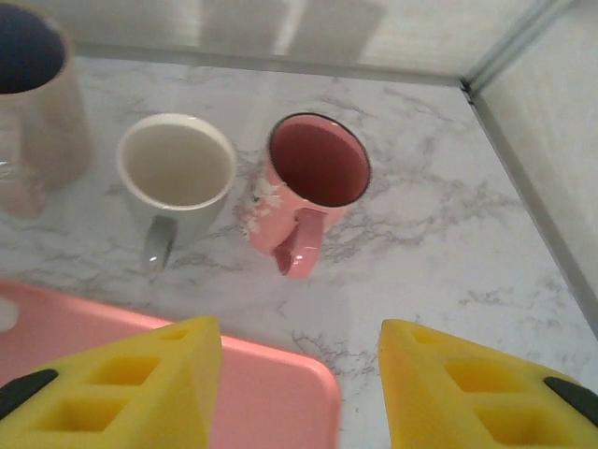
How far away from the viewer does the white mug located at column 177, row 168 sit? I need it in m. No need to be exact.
Along the camera's viewing axis, the white mug located at column 177, row 168 is 0.29 metres out.
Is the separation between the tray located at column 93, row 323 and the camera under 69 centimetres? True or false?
True.
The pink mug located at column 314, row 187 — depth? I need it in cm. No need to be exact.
The estimated depth of the pink mug located at column 314, row 187 from the camera is 34 centimetres.
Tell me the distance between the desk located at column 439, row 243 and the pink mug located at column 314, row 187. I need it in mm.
The direct distance between the desk located at column 439, row 243 and the pink mug located at column 314, row 187 works out to 203 millimetres.
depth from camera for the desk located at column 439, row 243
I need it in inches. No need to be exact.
In camera coordinates, the desk located at column 439, row 243 has a depth of 18 inches.
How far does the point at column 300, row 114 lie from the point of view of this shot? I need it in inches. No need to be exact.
The point at column 300, row 114 has a depth from the camera of 12 inches.
